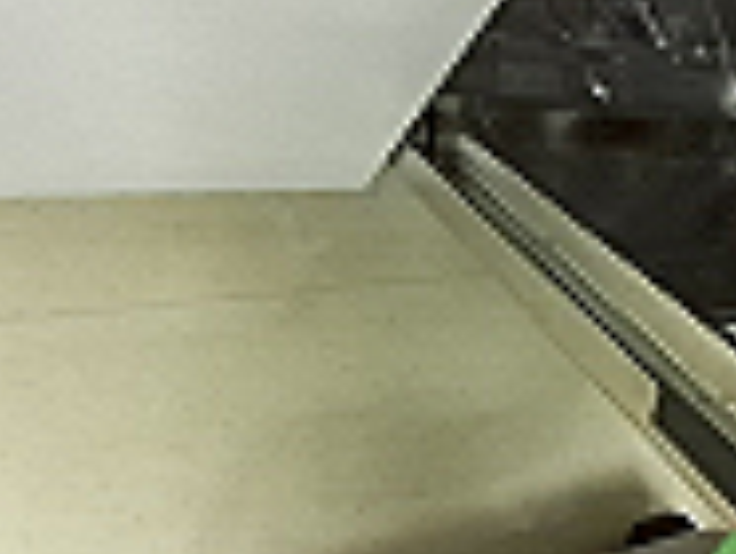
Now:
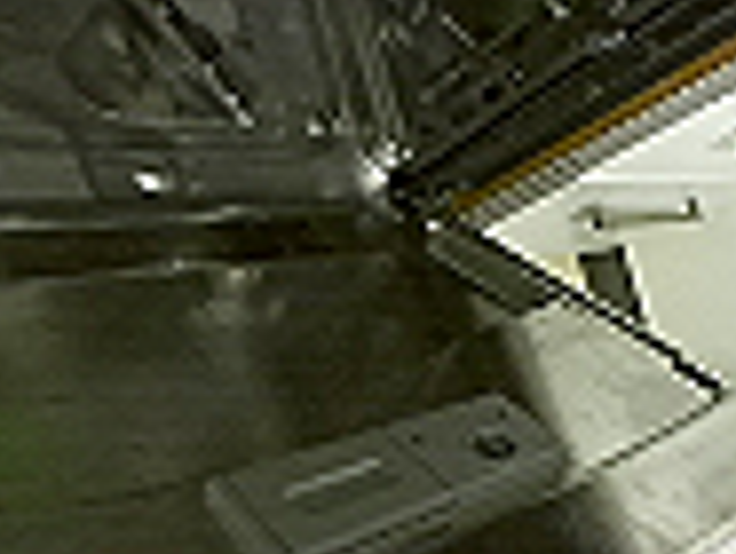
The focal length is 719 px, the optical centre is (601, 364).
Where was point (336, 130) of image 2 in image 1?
[715, 53]
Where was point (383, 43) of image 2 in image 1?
out of view
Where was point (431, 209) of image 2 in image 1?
out of view
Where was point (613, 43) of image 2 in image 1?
out of view
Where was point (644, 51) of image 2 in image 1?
out of view
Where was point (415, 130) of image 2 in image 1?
out of view
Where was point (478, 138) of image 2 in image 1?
out of view
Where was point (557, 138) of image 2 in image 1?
out of view
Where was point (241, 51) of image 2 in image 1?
out of view
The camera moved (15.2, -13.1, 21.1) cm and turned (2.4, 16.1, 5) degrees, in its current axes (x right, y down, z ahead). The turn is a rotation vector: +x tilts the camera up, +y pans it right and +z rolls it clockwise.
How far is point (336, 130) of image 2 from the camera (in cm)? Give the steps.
Match in image 1: (715, 53)
Lens distortion: small
With the camera's turn undone = (715, 53) rotated by (-2.4, -16.1, -5) degrees = (486, 88)
Parallax in x = 486 - 336 = 150 px
Pixels from centre = 486 - 601 = -115 px
Depth = (focal length · move right - pixels from centre · move ahead) / parallax = (719 · 15.2 - (-115) · 21.1) / 150 = (10928.8 - (-2426.5)) / 150 = 13355.3 / 150 = 89.0 cm
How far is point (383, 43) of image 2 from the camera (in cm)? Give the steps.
Match in image 1: out of view, so can't triangulate
Depth ≈ 88.0 cm
